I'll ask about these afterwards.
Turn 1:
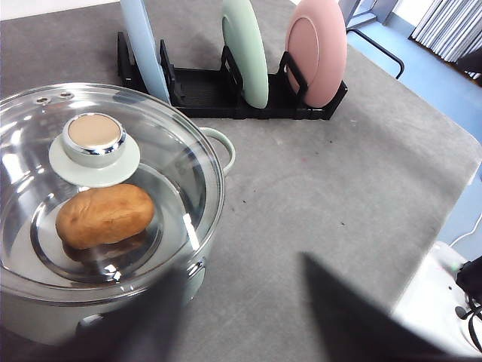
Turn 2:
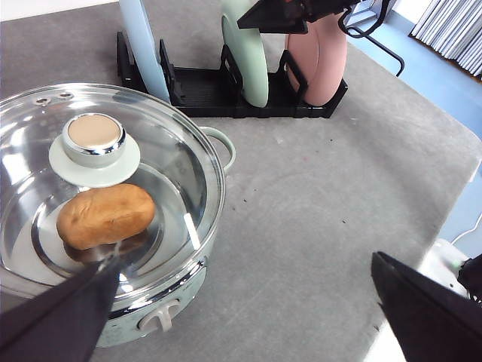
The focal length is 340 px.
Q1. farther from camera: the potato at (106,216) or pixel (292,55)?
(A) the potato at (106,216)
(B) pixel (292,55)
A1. B

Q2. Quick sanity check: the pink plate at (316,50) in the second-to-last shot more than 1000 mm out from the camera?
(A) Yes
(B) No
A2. B

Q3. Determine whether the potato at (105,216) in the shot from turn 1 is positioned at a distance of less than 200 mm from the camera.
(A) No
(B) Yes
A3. A

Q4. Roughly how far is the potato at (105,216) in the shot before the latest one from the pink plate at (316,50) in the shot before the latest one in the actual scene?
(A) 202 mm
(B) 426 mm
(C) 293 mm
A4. B

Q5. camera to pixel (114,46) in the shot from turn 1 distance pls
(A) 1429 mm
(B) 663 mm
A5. B

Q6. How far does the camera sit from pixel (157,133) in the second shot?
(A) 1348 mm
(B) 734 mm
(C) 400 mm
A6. C

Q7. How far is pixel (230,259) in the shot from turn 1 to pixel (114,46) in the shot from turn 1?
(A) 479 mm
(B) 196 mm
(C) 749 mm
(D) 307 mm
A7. A

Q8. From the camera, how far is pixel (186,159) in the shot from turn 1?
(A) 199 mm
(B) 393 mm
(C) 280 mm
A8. B

